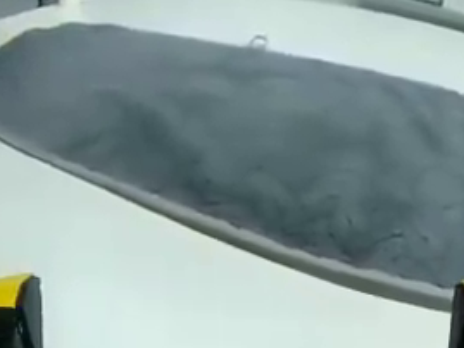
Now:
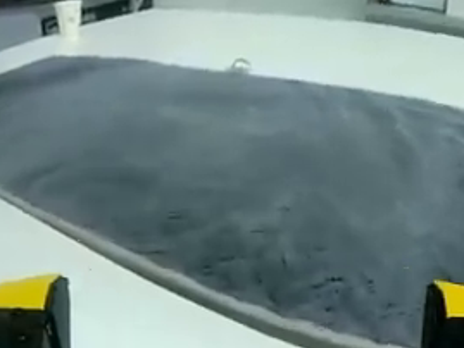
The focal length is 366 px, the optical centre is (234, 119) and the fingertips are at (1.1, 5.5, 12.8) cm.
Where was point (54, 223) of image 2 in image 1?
[89, 177]
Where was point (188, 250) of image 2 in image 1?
[221, 209]
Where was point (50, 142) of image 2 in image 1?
[73, 105]
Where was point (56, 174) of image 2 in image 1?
[80, 136]
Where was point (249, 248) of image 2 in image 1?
[278, 209]
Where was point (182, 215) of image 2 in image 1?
[210, 177]
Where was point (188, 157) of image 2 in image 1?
[209, 124]
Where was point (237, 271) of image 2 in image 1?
[267, 230]
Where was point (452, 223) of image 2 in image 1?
out of view
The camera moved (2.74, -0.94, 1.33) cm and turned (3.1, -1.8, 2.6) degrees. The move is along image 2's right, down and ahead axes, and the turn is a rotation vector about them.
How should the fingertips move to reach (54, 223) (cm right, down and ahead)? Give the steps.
Match in image 1: (89, 177)
Lens distortion: too large to triangulate
Estimated depth ≈ 21.2 cm
Right of the camera ≈ -11.9 cm
Down from the camera ≈ 6.8 cm
Offset = (right, down, depth) − fingertips = (-11.9, 6.8, 21.2) − (1.1, 5.5, 12.8) = (-13.0, 1.3, 8.4) cm
Between the fingers? no
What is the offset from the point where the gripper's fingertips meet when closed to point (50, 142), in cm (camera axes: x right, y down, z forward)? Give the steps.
Match in image 1: (73, 105)
Lens distortion: too large to triangulate
Estimated depth ≈ 30.3 cm
Right of the camera ≈ -16.8 cm
Down from the camera ≈ 2.1 cm
Offset = (right, down, depth) − fingertips = (-16.8, 2.1, 30.3) − (1.1, 5.5, 12.8) = (-17.9, -3.4, 17.5) cm
Between the fingers? no
